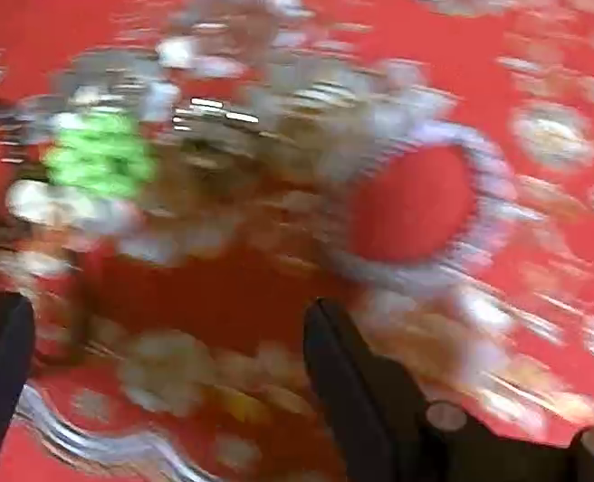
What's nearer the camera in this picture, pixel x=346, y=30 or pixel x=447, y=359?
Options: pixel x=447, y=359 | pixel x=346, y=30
pixel x=447, y=359
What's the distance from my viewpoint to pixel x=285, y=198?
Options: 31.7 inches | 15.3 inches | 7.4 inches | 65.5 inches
7.4 inches
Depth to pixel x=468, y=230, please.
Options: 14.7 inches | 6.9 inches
6.9 inches
